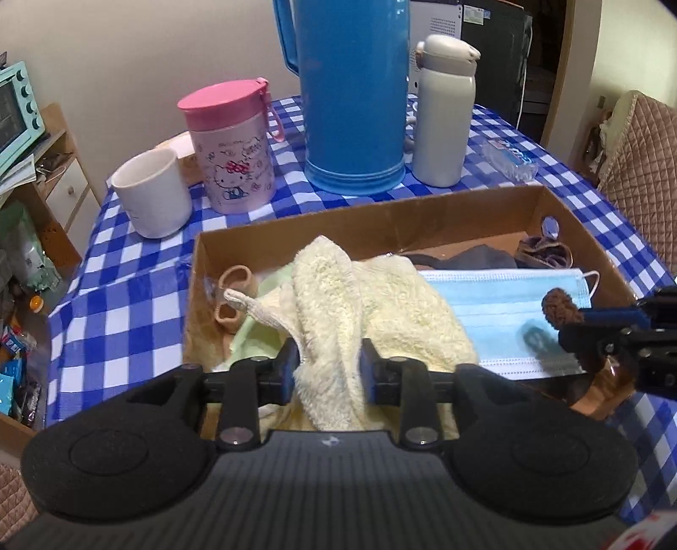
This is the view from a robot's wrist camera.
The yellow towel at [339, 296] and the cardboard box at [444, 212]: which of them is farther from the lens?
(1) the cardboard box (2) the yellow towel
(1) the cardboard box

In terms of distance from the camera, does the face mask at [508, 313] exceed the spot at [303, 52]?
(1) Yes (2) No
(2) No

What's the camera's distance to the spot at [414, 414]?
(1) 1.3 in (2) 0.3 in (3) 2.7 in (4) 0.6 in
(3) 2.7 in

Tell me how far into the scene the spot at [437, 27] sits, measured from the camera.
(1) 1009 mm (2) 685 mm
(2) 685 mm

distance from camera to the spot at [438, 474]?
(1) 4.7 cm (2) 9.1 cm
(1) 4.7 cm

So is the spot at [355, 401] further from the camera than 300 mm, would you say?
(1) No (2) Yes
(1) No

